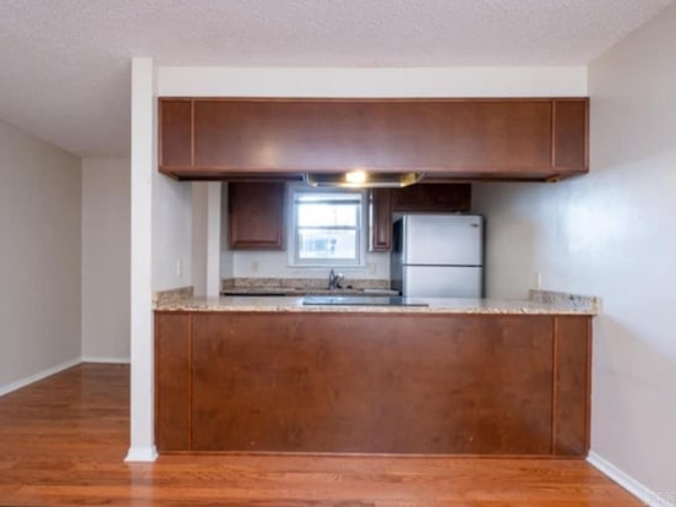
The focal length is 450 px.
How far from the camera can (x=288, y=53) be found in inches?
96.2

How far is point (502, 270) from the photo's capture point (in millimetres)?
3721

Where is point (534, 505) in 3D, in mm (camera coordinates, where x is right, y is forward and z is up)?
(924, 2126, -1185)

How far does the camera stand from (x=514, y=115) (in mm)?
2622

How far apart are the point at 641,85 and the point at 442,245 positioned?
2.05 m

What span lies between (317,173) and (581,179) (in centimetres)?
155

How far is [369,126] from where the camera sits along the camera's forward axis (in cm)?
262

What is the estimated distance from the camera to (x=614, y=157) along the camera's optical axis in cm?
239

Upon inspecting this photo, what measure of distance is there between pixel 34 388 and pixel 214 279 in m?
1.76

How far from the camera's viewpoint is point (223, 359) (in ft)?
8.38

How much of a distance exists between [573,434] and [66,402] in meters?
3.59

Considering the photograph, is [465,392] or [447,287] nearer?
[465,392]

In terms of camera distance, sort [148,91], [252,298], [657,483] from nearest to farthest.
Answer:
[657,483]
[148,91]
[252,298]

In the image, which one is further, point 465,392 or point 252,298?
point 252,298

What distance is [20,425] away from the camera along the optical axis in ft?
9.68

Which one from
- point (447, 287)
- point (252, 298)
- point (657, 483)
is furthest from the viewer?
point (447, 287)

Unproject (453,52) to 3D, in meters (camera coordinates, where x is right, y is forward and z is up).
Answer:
(0.63, 2.44, 1.09)

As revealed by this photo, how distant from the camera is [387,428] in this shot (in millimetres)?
2574

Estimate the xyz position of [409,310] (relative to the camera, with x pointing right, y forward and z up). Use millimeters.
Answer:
(409, 2565, -326)

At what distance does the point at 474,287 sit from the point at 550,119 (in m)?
1.78

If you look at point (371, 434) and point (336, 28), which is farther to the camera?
point (371, 434)

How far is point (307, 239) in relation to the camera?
16.0 ft

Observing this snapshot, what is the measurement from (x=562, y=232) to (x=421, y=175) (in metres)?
0.95
